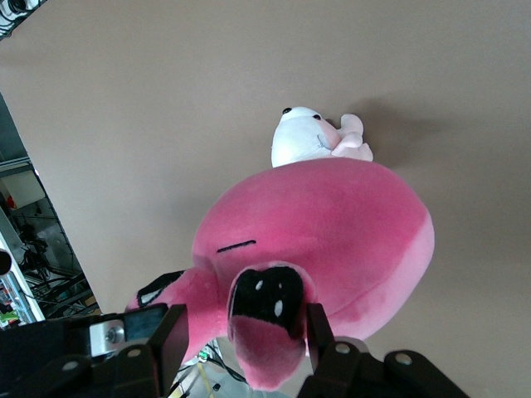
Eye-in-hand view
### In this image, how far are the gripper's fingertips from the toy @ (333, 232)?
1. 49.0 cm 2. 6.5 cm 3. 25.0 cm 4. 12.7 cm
2

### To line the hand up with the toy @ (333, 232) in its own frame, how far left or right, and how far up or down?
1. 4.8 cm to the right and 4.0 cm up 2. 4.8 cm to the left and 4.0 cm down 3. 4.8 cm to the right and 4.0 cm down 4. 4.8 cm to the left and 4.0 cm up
1

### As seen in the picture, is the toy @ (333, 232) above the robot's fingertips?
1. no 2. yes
2

